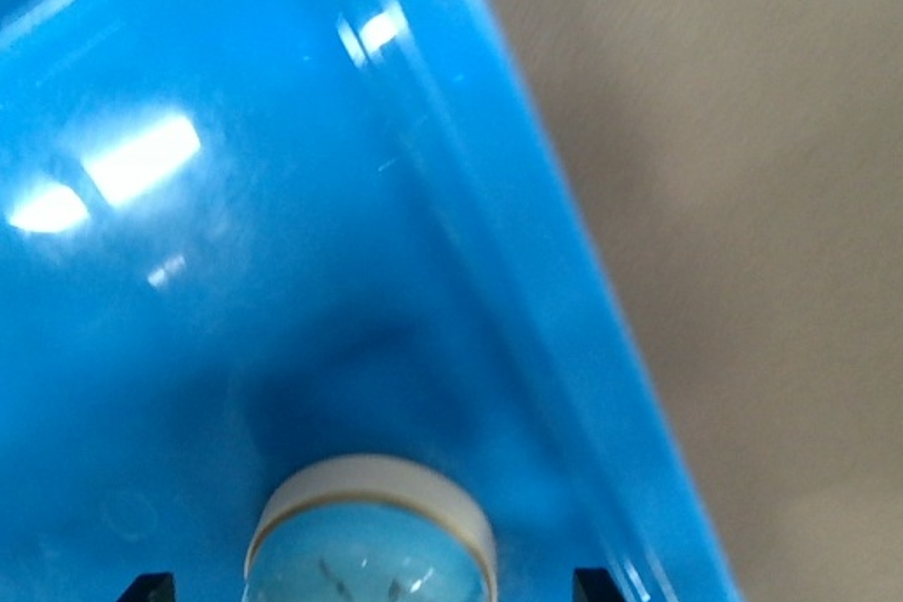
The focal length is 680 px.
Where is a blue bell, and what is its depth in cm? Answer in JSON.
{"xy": [365, 588], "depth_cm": 14.5}
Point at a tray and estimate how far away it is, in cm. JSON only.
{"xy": [119, 355], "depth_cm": 16.2}
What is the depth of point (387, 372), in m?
0.157
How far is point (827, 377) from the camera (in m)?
0.151
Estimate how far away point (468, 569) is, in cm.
15.3
